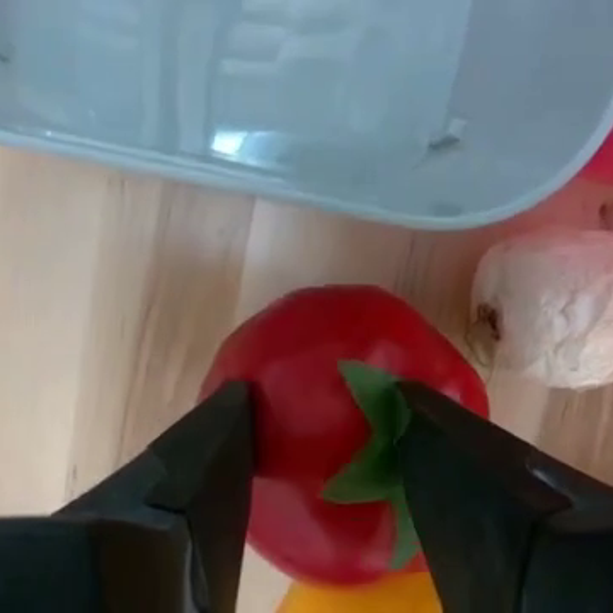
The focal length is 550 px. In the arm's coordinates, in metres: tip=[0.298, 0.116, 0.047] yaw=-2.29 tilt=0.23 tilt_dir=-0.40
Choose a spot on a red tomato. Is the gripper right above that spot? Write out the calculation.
Red tomato: pixel (331, 324)
Where the gripper would land: (325, 408)
Offset right in the image ~ 0.001 m
Offset up in the image ~ 0.017 m
Image right, in the arm's axes = (cos(yaw), sin(yaw)) = (cos(-2.29), sin(-2.29)) = (-0.659, -0.752)
Image up, in the arm's axes = (-sin(yaw), cos(yaw)) = (0.752, -0.659)
Move = offset right * image right + offset up * image up = 0.001 * (-0.659, -0.752) + 0.017 * (0.752, -0.659) = (0.012, -0.012) m
Target = tip + move = (0.298, 0.116) + (0.012, -0.012) = (0.310, 0.104) m
Length of the move = sqrt(0.012**2 + (-0.012)**2) = 0.017 m
Lined up (within 0.02 m)? 0.017 < 0.02, so yes
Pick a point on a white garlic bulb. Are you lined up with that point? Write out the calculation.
White garlic bulb: pixel (578, 300)
Where the gripper would land: (325, 408)
Offset right in the image ~ 0.055 m
Offset up in the image ~ 0.021 m
Image right, in the arm's axes = (cos(yaw), sin(yaw)) = (cos(-2.29), sin(-2.29)) = (-0.659, -0.752)
Image up, in the arm's axes = (-sin(yaw), cos(yaw)) = (0.752, -0.659)
Move = offset right * image right + offset up * image up = 0.055 * (-0.659, -0.752) + 0.021 * (0.752, -0.659) = (-0.020, -0.055) m
Target = tip + move = (0.298, 0.116) + (-0.020, -0.055) = (0.278, 0.061) m
Length of the move = sqrt((-0.020)**2 + (-0.055)**2) = 0.059 m
Lined up (within 0.02 m)? 0.059 >= 0.02, so no
